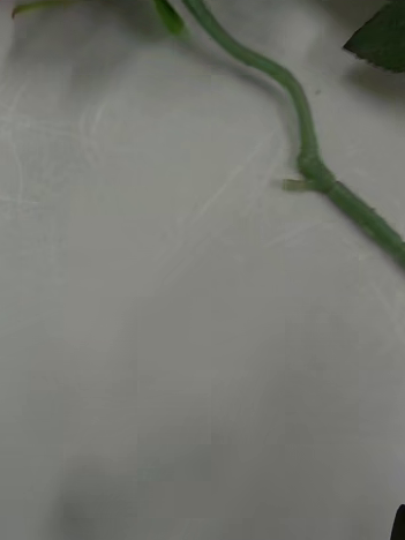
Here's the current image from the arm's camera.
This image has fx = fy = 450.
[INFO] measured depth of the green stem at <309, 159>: 15.2 cm
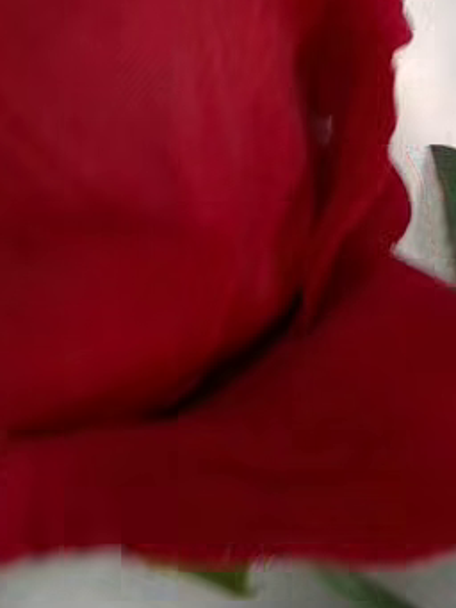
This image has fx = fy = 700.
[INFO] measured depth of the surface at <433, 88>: 10.9 cm
